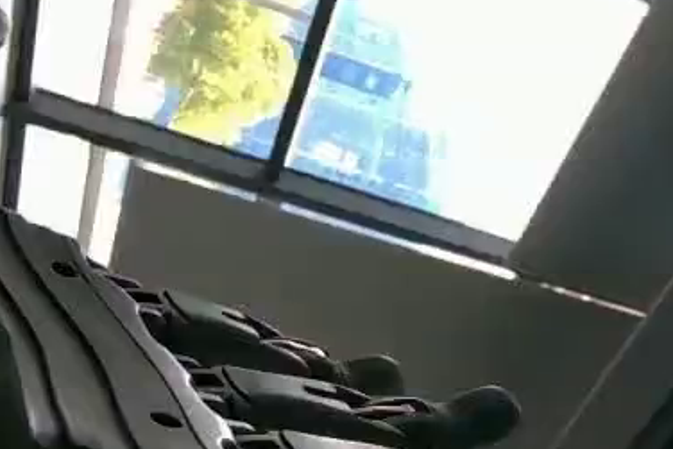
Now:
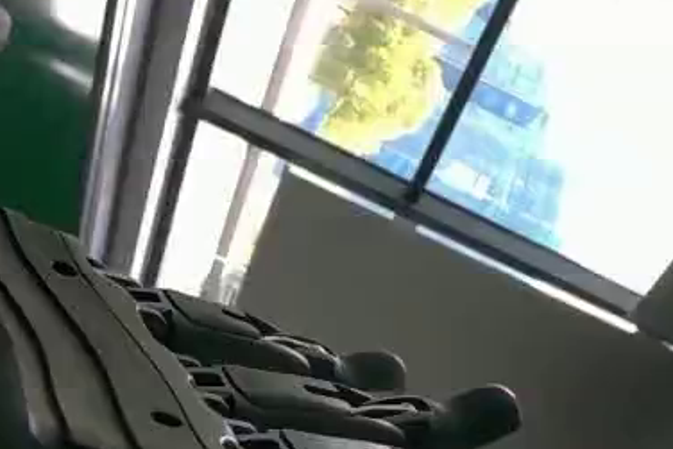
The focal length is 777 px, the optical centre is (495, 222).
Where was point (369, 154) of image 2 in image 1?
[230, 142]
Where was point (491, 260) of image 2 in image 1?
[366, 229]
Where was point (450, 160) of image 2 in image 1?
[314, 138]
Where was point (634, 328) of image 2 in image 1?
[512, 274]
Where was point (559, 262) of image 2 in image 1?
[433, 222]
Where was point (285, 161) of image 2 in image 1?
[132, 157]
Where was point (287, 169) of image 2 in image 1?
[135, 164]
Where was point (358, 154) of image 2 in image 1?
[217, 143]
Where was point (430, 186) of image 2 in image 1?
[291, 164]
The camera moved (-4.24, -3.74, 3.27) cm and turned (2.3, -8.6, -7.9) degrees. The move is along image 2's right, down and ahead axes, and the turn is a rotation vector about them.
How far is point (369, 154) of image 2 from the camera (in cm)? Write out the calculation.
In image 1: (230, 142)
Lens distortion: small
With the camera's turn undone = (230, 142) rotated by (-2.3, 8.6, 7.9) degrees = (366, 149)
Parallax in y = 149 - 154 = -5 px, too small to triangulate
Estimated depth ≈ 313.8 cm
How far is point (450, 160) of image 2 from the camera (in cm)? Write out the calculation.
In image 1: (314, 138)
Lens distortion: small
With the camera's turn undone = (314, 138) rotated by (-2.3, 8.6, 7.9) degrees = (444, 155)
Parallax in x = 444 - 450 = -6 px, too small to triangulate
Estimated depth ≈ 310.9 cm
